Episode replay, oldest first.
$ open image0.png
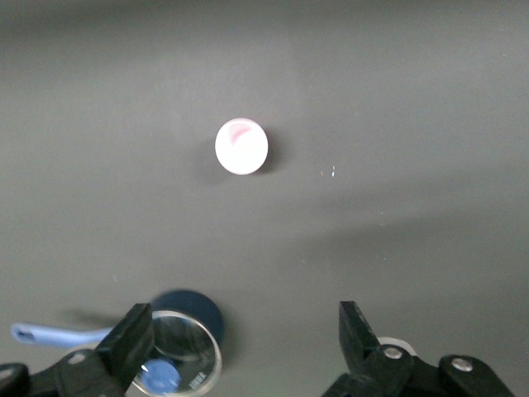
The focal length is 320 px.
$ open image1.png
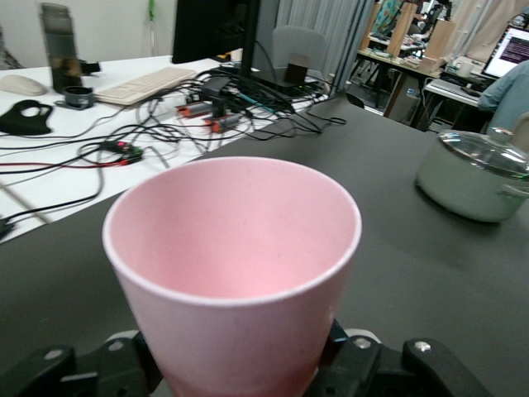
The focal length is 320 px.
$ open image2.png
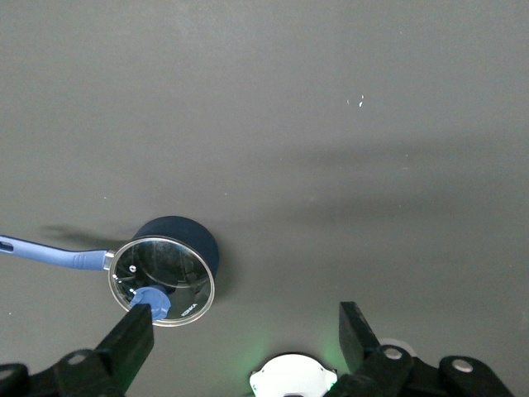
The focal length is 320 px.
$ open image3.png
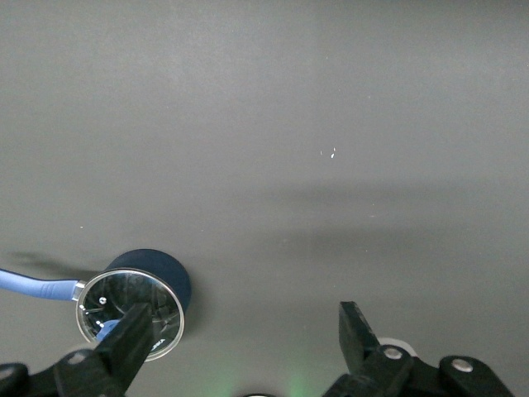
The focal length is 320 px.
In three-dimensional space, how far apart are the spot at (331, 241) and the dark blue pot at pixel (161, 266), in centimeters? 29.6
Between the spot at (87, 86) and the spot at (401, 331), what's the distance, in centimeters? 70.5
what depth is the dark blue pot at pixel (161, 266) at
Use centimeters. 53.9
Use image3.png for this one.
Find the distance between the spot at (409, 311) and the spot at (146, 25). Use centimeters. 66.4
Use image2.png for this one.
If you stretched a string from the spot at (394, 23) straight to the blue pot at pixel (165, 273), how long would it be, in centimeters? 50.0
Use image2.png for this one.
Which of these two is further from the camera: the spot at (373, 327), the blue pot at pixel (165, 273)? spot at (373, 327)
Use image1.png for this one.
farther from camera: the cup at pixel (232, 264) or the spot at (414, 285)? spot at (414, 285)
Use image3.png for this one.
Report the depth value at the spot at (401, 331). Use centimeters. 62.1
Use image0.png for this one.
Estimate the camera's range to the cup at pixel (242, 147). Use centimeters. 48.9
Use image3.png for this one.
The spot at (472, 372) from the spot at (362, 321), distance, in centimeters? 4.3
